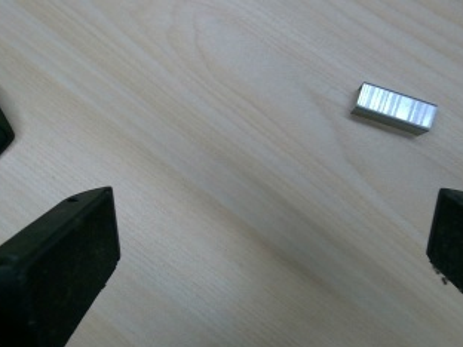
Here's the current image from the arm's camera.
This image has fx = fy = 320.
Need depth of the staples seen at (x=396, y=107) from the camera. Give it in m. Approximately 0.143 metres.
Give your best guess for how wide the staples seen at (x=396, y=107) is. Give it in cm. Something like 1.4 centimetres.
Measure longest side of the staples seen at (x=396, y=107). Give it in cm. I'd say 3.5 centimetres.
